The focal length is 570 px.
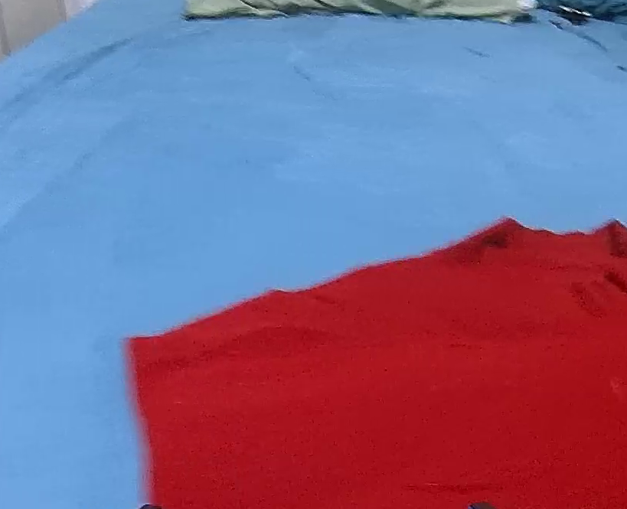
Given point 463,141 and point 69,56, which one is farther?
point 69,56

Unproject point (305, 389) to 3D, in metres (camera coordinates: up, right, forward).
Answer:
(-0.053, -0.003, 0.219)

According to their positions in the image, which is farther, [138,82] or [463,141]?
[138,82]

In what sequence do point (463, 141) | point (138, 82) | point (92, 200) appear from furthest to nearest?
point (138, 82) → point (463, 141) → point (92, 200)

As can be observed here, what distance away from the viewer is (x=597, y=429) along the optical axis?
0.20 meters

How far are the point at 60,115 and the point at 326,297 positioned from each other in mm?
422

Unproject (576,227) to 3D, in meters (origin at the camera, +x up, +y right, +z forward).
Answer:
(0.024, 0.169, 0.343)

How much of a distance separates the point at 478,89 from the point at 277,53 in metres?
0.26

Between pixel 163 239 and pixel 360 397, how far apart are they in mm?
169

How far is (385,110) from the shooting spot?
0.52 metres

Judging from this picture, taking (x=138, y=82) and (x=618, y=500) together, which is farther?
(x=138, y=82)

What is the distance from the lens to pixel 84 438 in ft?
0.67

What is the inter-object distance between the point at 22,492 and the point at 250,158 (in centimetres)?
29.5

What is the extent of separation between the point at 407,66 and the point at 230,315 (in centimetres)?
49.3

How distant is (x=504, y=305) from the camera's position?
0.27 meters

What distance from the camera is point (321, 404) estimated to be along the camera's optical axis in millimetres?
212

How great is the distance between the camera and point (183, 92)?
575 mm

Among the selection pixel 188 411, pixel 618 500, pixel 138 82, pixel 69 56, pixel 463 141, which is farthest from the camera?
pixel 69 56

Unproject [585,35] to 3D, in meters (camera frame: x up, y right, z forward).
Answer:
(0.420, 0.478, 0.894)

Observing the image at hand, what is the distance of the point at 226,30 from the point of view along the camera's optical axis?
2.753ft

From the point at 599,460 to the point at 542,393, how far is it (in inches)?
1.52

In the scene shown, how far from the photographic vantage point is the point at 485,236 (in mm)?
310

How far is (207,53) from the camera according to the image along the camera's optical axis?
720 millimetres
